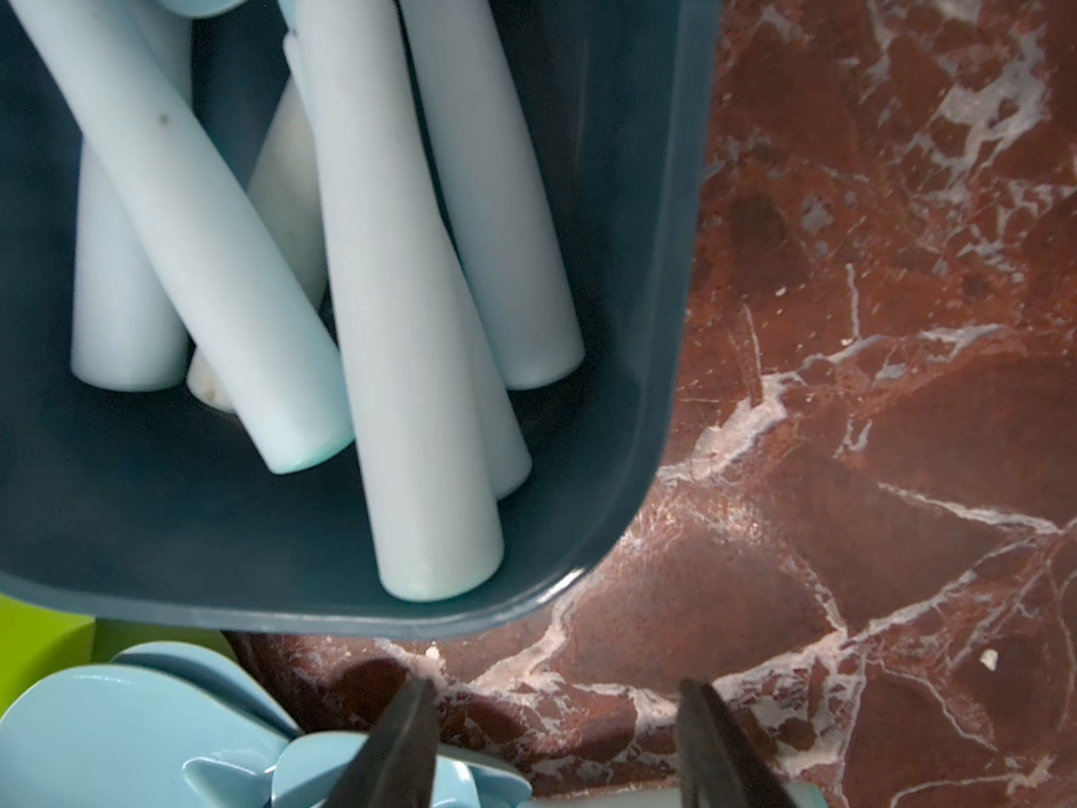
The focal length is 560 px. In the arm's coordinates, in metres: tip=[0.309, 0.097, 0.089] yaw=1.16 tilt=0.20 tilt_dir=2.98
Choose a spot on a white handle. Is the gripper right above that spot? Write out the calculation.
White handle: pixel (223, 272)
Where the gripper would land: (573, 479)
Offset right in the image ~ -0.072 m
Offset up in the image ~ 0.062 m
Image right, in the arm's axes = (cos(yaw), sin(yaw)) = (cos(1.16), sin(1.16)) = (0.399, 0.917)
Image up, in the arm's axes = (-sin(yaw), cos(yaw)) = (-0.917, 0.399)
Move = offset right * image right + offset up * image up = -0.072 * (0.399, 0.917) + 0.062 * (-0.917, 0.399) = (-0.086, -0.041) m
New position = tip + move = (0.309, 0.097) + (-0.086, -0.041) = (0.223, 0.056) m
Distance to move = sqrt((-0.086)**2 + (-0.041)**2) = 0.095 m
Lined up (within 0.02 m)? 0.095 >= 0.02, so no
